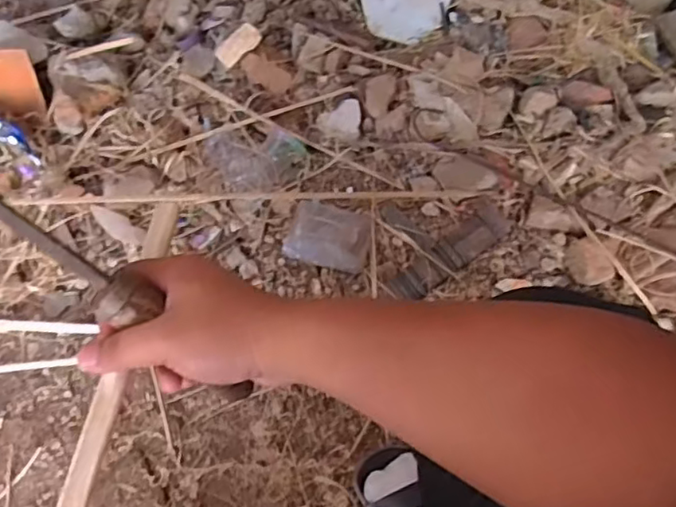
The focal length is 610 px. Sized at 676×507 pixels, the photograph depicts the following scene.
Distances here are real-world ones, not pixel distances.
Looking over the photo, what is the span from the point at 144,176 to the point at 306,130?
0.259m

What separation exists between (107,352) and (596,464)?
0.271 meters

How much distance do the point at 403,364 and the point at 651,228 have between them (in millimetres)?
637

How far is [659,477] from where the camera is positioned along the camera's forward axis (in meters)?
0.265

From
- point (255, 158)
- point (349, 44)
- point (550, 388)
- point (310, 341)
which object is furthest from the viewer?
point (349, 44)

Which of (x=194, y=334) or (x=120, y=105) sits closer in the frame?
(x=194, y=334)

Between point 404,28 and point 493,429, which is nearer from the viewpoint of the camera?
point 493,429

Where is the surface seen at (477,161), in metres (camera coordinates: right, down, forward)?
(0.210, -0.140, 0.910)

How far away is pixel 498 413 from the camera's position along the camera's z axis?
299mm

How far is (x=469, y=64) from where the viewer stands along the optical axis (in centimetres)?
98.5

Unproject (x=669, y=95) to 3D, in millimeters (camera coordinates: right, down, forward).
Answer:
(509, -242, 914)

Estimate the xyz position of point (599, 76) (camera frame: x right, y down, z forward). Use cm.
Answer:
(41.8, -28.3, 95.3)

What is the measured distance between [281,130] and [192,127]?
151mm

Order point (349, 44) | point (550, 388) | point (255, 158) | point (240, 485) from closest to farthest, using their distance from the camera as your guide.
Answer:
1. point (550, 388)
2. point (240, 485)
3. point (255, 158)
4. point (349, 44)

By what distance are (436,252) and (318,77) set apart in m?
0.371

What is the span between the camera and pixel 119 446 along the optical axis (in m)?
0.803

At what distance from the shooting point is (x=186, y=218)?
0.929m

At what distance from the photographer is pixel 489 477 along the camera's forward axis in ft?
1.025

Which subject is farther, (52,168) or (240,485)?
(52,168)

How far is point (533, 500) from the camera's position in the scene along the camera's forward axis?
0.304 meters

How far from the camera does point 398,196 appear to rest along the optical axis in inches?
36.10

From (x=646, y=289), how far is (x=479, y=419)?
59.2cm

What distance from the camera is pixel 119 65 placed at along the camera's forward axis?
99.8 centimetres
